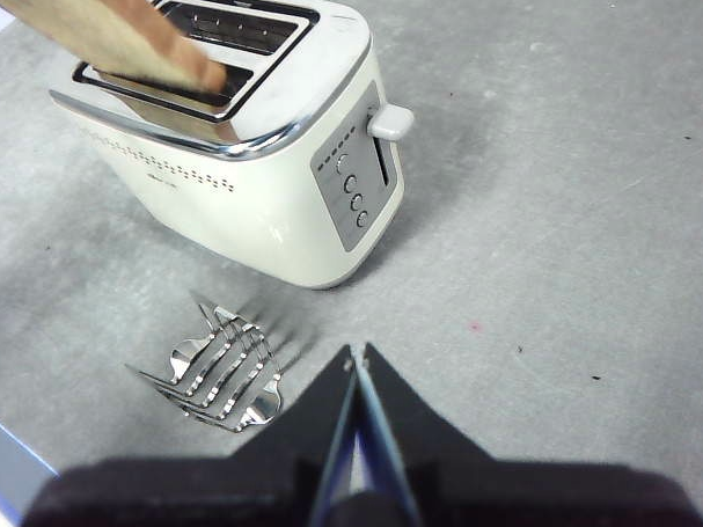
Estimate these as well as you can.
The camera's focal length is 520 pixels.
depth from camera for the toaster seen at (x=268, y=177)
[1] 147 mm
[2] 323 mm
[2] 323 mm
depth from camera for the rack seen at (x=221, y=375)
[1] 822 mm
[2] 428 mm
[2] 428 mm
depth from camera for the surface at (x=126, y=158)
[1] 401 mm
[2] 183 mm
[1] 401 mm
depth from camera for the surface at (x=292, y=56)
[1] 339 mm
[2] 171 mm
[1] 339 mm
